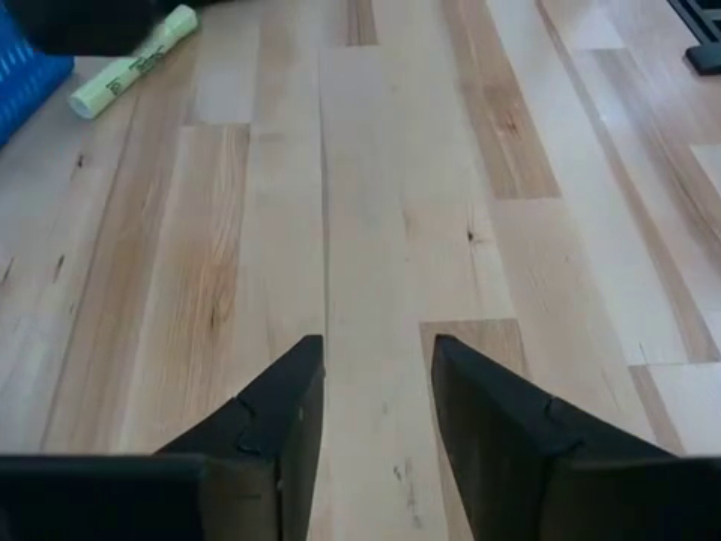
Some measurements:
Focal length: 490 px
How far off is the spot at (409, 268) from whoever took this picture? I need it in m. A rough figure will do.
0.25
How far off is the spot at (436, 517) from whoever took this picture? I need it in m. A rough figure will do.
0.18
How far off is the spot at (155, 325) from whoever took this picture? I need it in m. A rough figure will do.
0.23
How far off is the spot at (319, 301) from whoever took this picture? I need it in m. A rough figure will do.
0.24
